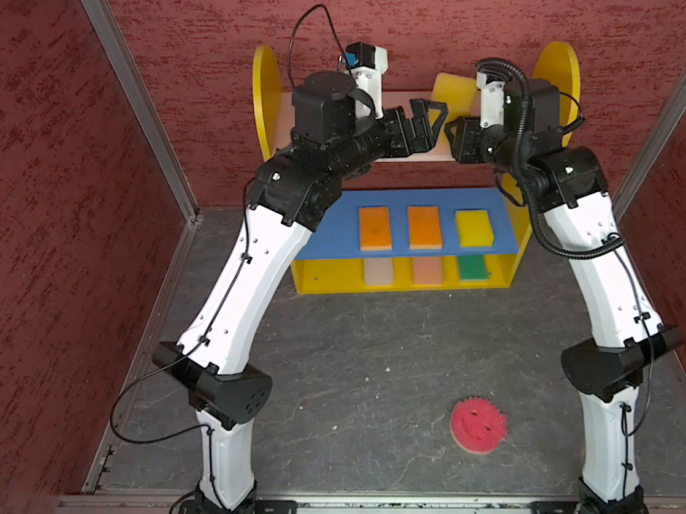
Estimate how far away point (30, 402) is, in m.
0.70
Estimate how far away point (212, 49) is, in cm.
92.1
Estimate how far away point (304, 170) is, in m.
0.49
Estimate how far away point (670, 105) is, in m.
1.00
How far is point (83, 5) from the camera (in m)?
0.83
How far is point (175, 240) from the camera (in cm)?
121.0
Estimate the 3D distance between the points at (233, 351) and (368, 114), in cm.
34.0
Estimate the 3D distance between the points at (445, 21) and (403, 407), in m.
0.77
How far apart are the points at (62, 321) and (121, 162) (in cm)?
36.1
